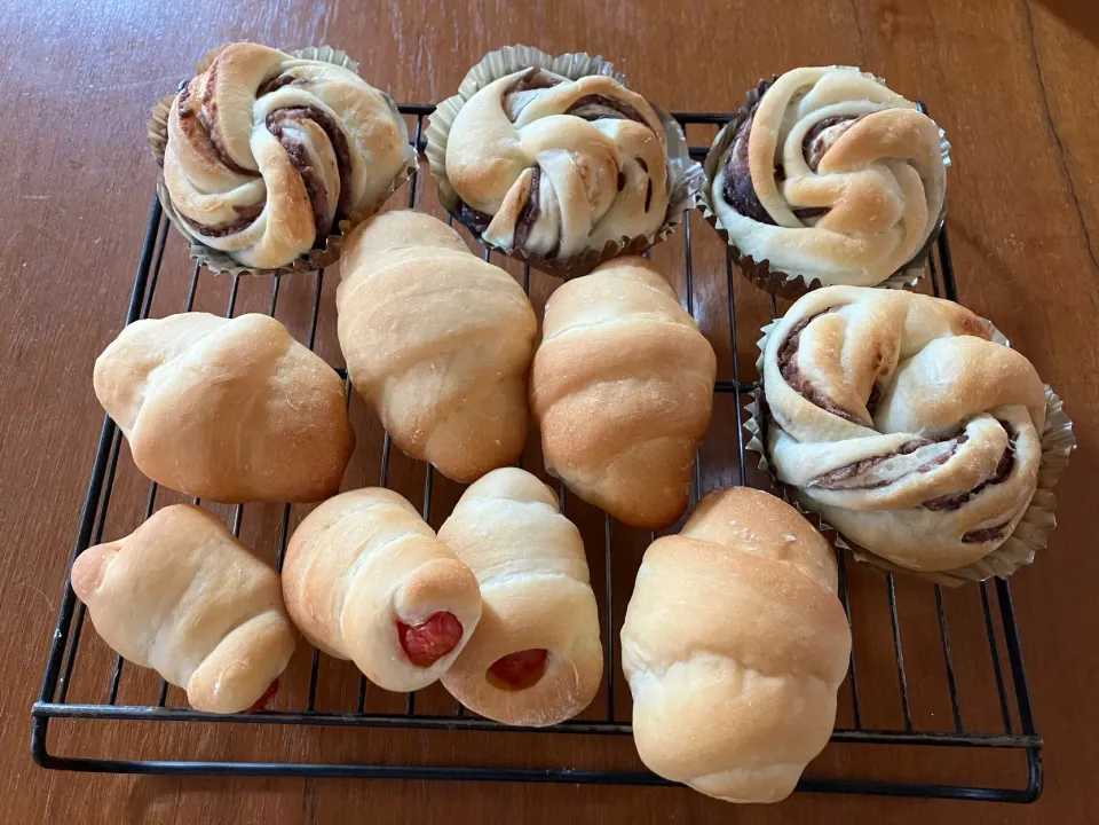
I'm wondering whether the paper muffin liner located at (982,566) is less wide than 4.9 centimetres. Answer in JSON.
Answer:
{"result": false}
Measure the width of the chocolate swirl bun located at (902,424) from the image. Answer in centimetres. Answer in JSON.
Answer:
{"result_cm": 10.2}
Which is closer: the paper muffin liner located at (982,566), the baked bread roll located at (736,647)? Answer in JSON.
Answer:
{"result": "baked bread roll"}
How wide must the gripper open to fit around the baked bread roll located at (736,647), in centimetres? Answer in JSON.
Answer:
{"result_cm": 6.7}
